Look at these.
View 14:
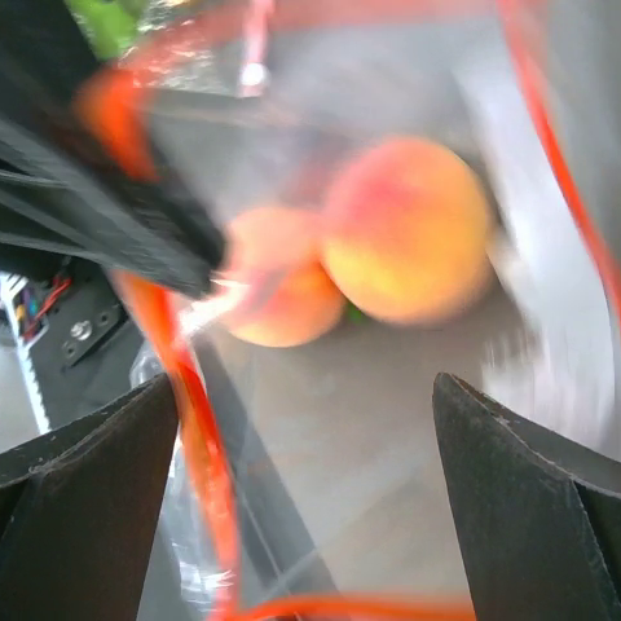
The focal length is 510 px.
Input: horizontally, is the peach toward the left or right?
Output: right
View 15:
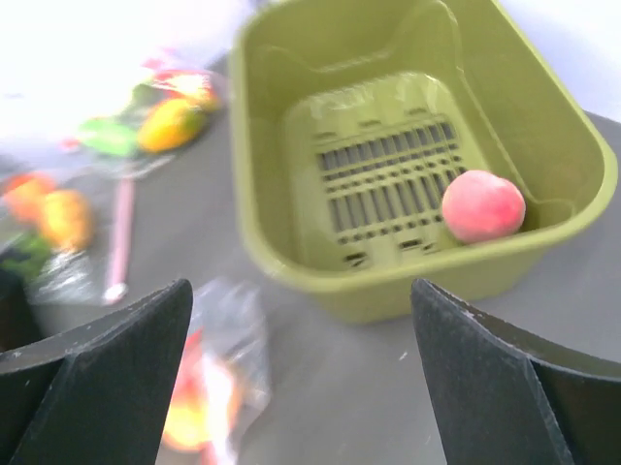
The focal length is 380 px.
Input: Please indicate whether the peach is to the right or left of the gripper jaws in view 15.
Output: right
